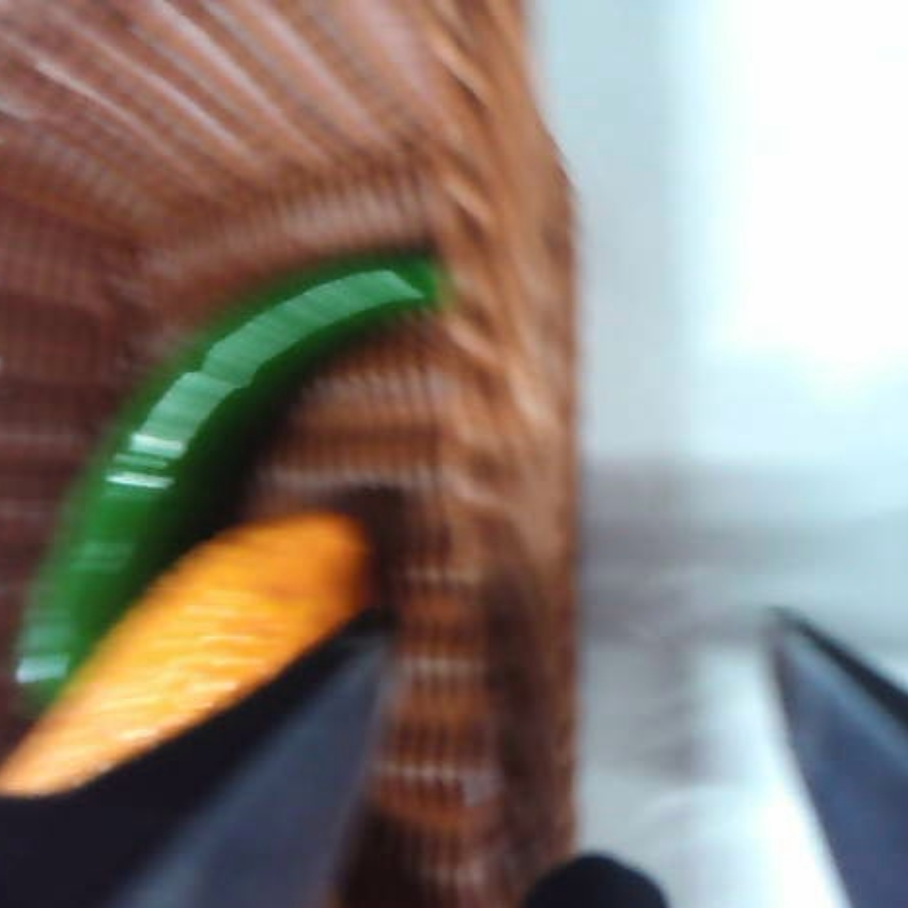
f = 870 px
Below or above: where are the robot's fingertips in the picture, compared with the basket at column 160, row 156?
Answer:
Below.
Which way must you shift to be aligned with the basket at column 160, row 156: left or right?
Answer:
Left.
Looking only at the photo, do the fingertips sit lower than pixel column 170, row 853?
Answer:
No.
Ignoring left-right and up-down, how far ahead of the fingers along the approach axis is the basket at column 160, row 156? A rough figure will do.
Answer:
12 cm.
